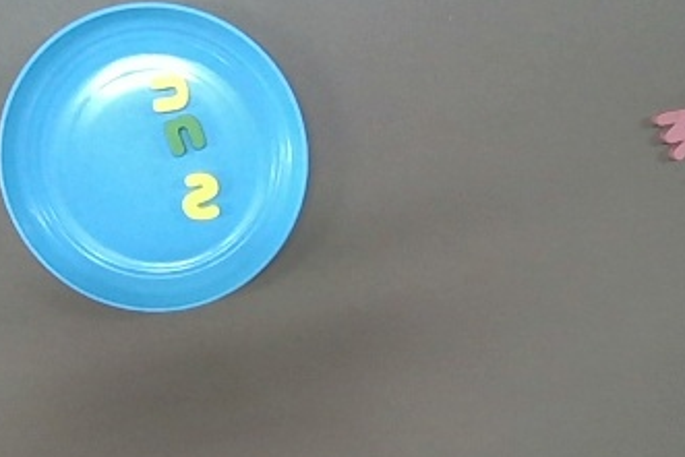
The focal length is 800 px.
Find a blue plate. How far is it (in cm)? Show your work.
Pixel: (150, 137)
Edges: (153, 3), (153, 311)
Span in pixels = 311 - 3 = 308 px
True span ≈ 19.7 cm
Depth = focal length · true span / span in pixels = 800 · 19.7 / 308 = 51.2 cm
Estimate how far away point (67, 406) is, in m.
0.57
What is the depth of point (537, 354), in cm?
58.0
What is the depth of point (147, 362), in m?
0.57
